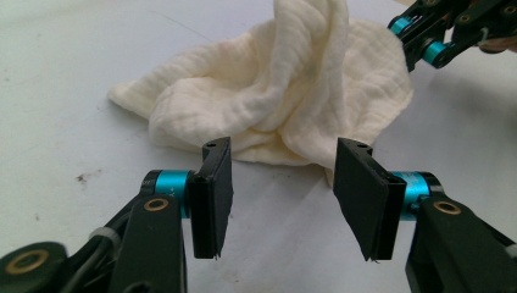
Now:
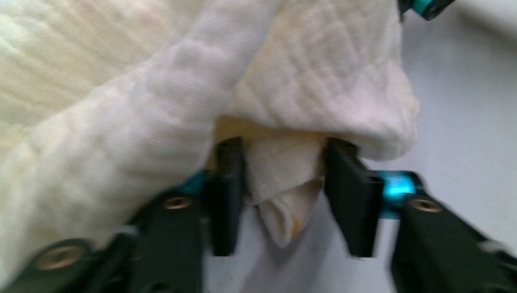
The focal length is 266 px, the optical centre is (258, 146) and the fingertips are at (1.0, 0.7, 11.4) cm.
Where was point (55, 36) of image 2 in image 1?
[205, 64]
